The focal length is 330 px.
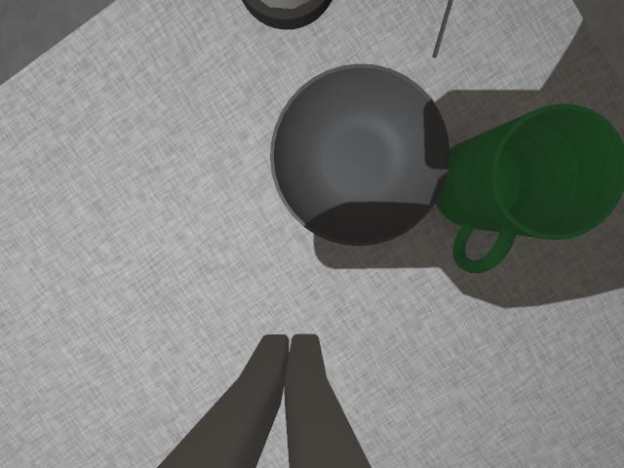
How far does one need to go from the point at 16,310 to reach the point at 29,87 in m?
0.21

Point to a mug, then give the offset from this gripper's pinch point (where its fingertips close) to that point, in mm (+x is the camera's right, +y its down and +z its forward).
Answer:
[535, 180], offset (198, -87, 161)

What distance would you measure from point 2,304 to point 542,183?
507mm

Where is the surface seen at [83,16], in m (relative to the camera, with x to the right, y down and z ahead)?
(-0.757, -0.721, 1.097)

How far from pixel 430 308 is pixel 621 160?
0.18m

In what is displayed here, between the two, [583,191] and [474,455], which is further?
[474,455]

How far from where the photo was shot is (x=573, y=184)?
0.786 feet

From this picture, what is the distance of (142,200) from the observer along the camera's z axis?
313mm

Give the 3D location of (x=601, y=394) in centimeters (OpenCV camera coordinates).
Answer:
(28.2, 15.6, 32.3)

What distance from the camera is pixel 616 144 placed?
201mm

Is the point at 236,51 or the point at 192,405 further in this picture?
the point at 192,405

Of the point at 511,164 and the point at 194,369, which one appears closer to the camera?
the point at 511,164

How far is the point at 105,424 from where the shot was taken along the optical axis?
33.3 cm

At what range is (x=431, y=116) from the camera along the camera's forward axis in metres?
0.27

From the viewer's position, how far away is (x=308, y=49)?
29.9 centimetres

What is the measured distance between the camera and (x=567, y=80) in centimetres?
29.9

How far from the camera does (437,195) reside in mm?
270

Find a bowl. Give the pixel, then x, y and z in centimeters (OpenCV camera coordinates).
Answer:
(360, 154), at (4.4, -7.3, 30.3)

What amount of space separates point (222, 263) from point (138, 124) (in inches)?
5.92
